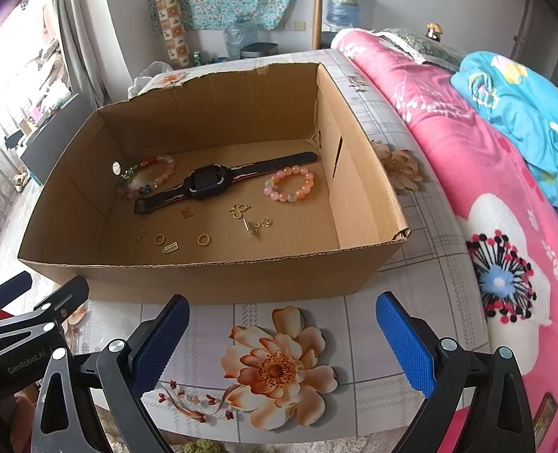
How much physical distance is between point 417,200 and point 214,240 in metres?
0.224

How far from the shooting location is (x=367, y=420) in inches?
5.28

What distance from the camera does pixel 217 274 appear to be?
0.112 m

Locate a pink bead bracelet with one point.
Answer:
(289, 185)

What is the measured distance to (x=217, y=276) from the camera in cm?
11.4

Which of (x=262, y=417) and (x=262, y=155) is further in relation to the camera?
(x=262, y=155)

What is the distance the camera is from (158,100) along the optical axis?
0.224m

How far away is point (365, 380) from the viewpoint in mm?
154

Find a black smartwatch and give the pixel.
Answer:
(206, 177)

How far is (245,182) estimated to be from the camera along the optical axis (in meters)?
0.265

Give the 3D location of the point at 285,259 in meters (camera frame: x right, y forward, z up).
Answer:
(0.003, 0.098, -0.014)

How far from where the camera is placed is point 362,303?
0.621ft

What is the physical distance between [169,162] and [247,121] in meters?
0.120

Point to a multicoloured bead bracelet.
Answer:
(147, 177)

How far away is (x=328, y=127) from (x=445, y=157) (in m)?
0.186

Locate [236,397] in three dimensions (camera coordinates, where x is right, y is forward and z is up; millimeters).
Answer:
(-36, 154, -142)

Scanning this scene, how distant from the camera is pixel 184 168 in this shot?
284mm

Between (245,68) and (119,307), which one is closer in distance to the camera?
(119,307)

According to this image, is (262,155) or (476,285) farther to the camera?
(262,155)

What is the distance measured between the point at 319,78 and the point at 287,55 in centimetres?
45.7

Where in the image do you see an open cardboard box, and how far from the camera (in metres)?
(365,181), 0.141 metres
